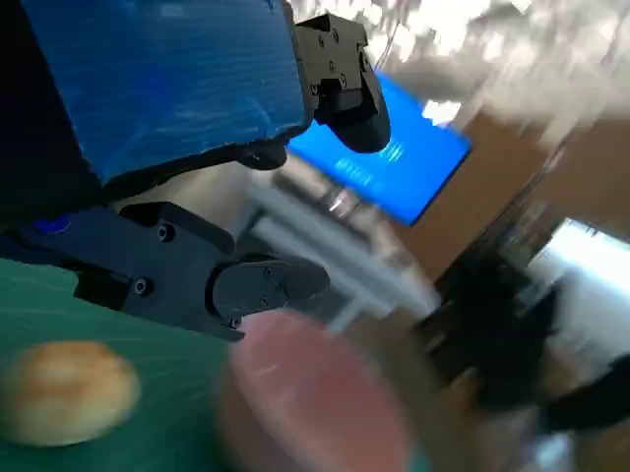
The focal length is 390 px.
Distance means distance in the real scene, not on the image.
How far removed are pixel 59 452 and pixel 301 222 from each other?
957 mm

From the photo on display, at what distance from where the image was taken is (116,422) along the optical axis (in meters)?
0.276

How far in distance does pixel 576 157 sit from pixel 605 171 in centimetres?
32.5

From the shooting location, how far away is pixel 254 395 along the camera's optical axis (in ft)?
0.957

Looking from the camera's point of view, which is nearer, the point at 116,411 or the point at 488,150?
the point at 116,411

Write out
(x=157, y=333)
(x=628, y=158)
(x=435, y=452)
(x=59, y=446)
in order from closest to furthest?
1. (x=59, y=446)
2. (x=157, y=333)
3. (x=435, y=452)
4. (x=628, y=158)

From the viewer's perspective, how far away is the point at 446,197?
11.485 ft

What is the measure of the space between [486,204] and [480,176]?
25.1 cm

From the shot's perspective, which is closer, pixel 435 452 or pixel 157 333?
pixel 157 333

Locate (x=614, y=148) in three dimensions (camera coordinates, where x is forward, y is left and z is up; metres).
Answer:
(2.897, -2.282, 0.680)

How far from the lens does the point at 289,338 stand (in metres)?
0.430

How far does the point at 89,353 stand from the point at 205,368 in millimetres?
153

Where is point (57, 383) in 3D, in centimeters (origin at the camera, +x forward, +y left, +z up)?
(25.2, 16.9, -9.6)

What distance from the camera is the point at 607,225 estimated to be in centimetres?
263.8

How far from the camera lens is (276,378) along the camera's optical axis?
42.4 cm

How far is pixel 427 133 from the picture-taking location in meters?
1.365

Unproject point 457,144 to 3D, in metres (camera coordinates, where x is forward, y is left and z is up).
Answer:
(1.365, -0.509, 0.336)

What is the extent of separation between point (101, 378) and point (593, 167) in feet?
11.814

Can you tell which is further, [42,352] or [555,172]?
[555,172]

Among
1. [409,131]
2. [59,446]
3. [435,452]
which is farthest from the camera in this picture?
[435,452]

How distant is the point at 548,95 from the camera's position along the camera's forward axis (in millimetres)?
3374

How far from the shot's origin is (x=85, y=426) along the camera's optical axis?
25.7 cm

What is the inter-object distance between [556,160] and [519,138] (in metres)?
0.358
